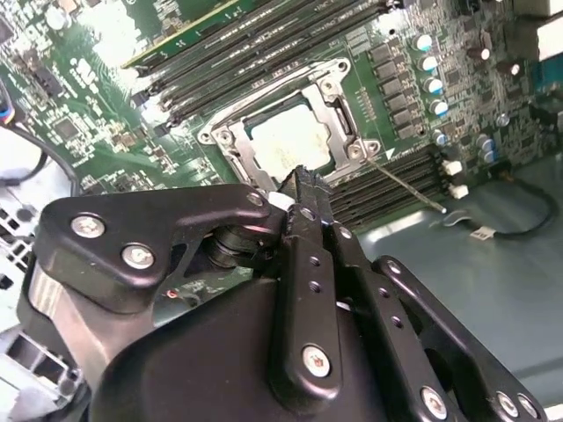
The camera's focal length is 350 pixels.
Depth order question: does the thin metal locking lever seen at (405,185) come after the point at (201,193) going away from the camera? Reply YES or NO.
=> YES.
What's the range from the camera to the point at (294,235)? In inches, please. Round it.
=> 4 in.
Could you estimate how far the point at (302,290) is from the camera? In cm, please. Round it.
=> 8 cm.
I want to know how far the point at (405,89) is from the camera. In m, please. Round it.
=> 0.21 m.
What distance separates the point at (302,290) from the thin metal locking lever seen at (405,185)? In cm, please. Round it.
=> 19 cm.
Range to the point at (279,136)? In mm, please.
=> 215 mm.
